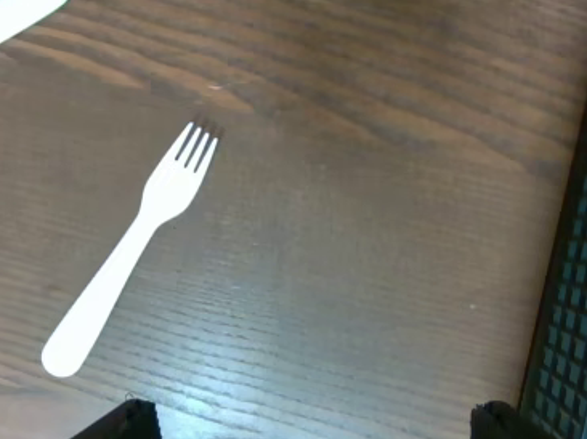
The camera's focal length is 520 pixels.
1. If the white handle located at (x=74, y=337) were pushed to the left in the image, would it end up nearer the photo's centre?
No.
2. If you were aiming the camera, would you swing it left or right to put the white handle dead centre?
Left.
